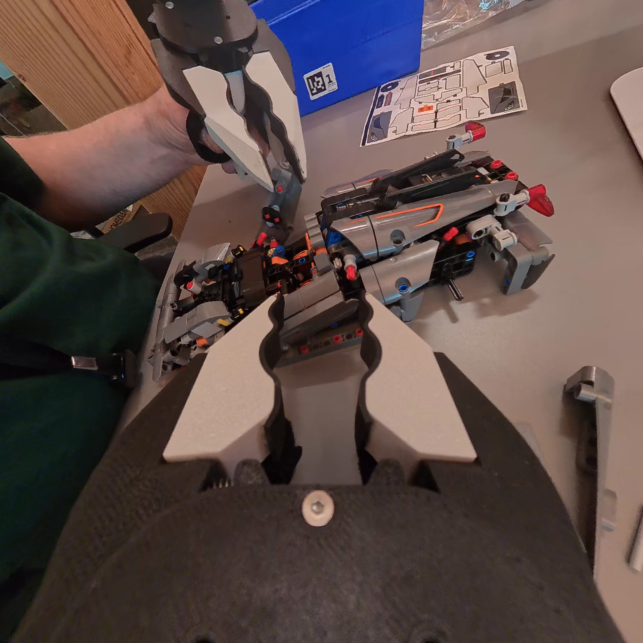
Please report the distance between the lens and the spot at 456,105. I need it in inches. 11.5
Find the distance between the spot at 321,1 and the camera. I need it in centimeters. 30.2
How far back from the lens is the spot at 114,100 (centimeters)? 47.9
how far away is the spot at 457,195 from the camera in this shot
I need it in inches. 6.0
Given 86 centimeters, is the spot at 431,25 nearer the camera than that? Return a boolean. True
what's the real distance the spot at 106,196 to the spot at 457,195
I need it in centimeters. 38.4
